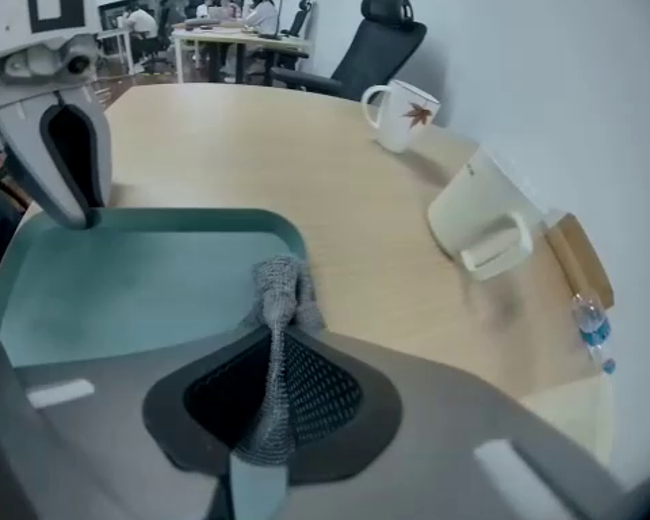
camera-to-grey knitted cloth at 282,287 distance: 117 mm
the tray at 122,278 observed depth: 96 mm
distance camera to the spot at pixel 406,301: 168 mm
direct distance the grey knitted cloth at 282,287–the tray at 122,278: 110 mm
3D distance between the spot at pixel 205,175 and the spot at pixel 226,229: 73 mm
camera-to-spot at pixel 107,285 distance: 89 mm
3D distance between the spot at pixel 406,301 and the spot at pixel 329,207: 106 mm
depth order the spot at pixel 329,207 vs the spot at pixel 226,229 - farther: the spot at pixel 329,207
